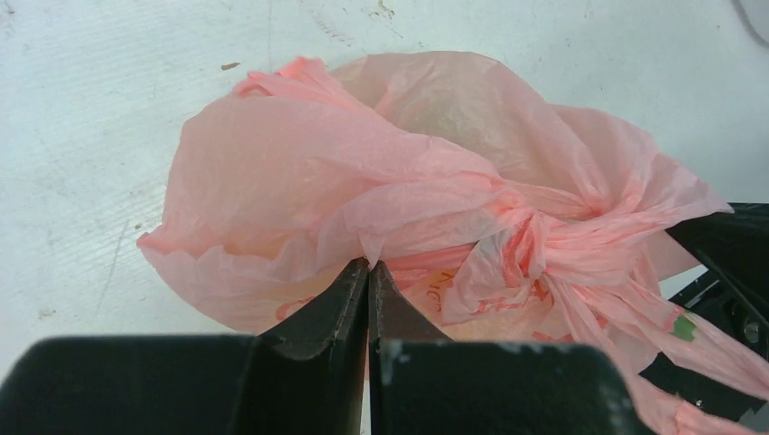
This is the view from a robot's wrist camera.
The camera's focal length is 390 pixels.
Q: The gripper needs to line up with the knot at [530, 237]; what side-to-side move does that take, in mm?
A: 62mm to the right
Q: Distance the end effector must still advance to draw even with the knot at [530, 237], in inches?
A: About 0.4in
